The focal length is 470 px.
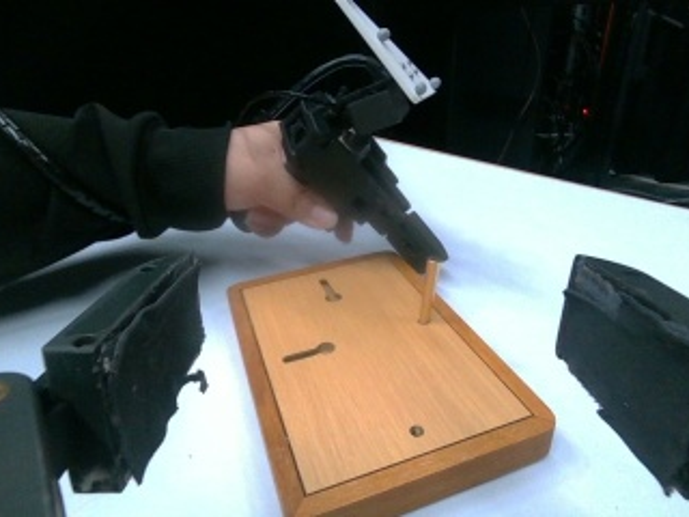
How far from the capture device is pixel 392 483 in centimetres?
17.8

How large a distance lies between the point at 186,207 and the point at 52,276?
15.7 centimetres

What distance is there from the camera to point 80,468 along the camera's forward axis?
67 millimetres

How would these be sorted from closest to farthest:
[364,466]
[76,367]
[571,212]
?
[76,367]
[364,466]
[571,212]

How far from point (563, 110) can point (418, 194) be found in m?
1.794

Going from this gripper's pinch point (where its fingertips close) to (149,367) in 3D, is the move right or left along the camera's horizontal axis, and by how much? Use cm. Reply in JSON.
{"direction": "left", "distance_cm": 3.7}

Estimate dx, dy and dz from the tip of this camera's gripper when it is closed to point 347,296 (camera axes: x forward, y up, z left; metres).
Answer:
(0.180, -0.017, 0.004)

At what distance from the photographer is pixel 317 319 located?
0.895 ft

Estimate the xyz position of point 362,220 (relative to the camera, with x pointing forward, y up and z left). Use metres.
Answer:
(0.297, 0.024, -0.011)

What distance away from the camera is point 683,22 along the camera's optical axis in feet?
4.742

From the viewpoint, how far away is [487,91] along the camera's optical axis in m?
1.574

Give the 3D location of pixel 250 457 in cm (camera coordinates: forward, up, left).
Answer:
(21.7, -9.3, 4.4)

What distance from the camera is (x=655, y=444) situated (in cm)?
7.4

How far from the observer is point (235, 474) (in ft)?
0.689

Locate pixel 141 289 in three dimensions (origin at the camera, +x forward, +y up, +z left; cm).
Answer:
(7.7, -0.5, 3.4)

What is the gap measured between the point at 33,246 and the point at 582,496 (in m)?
0.334

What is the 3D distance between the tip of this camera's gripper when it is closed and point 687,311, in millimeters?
62

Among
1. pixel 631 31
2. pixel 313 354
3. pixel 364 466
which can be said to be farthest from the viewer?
pixel 631 31

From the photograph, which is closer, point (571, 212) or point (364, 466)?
point (364, 466)

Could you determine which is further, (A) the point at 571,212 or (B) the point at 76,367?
(A) the point at 571,212

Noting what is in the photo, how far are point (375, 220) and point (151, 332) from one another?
0.234m

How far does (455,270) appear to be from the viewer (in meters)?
0.350

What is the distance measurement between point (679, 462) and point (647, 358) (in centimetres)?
1.5

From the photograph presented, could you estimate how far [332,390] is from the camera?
221 mm

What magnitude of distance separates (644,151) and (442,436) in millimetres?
2032

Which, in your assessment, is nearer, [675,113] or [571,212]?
[571,212]

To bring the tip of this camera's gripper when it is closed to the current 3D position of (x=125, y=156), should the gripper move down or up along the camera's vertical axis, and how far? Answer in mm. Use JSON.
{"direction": "up", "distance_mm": 70}
